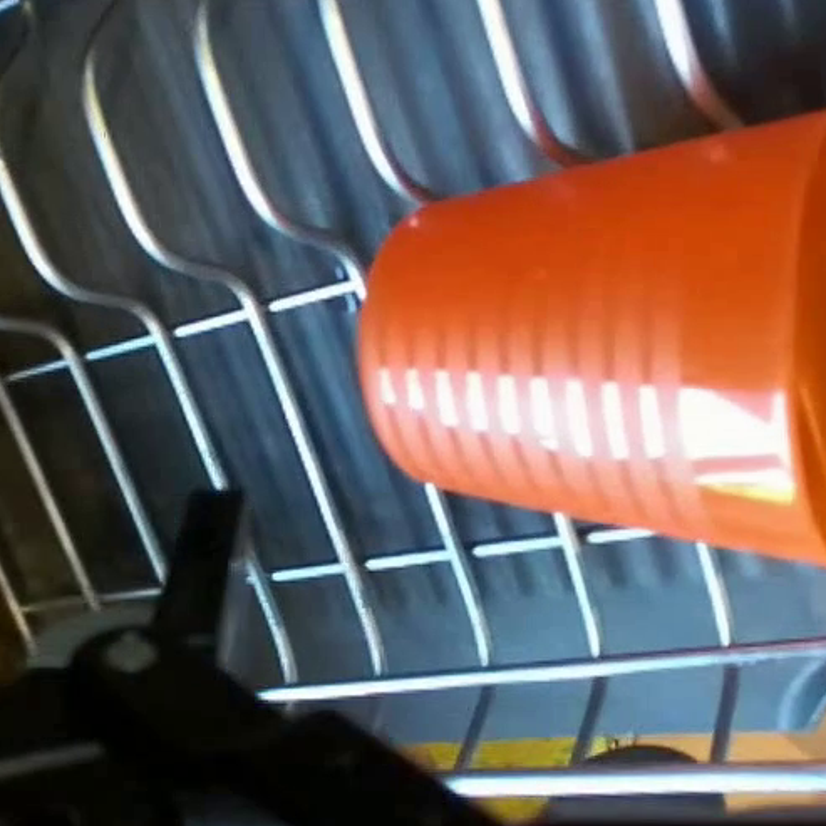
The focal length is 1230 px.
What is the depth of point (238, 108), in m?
0.28
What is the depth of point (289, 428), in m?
0.32
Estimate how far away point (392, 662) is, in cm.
32.9
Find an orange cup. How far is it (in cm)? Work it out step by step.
Pixel: (604, 352)
Edges: (611, 524), (646, 151)
Size in pixels = sqrt((646 - 611)**2 + (524 - 151)**2) = 375 px
Real size ~ 6.4 cm
Distance = focal length * real size / size in pixels = 1230 * 6.4 / 375 = 21.0 cm
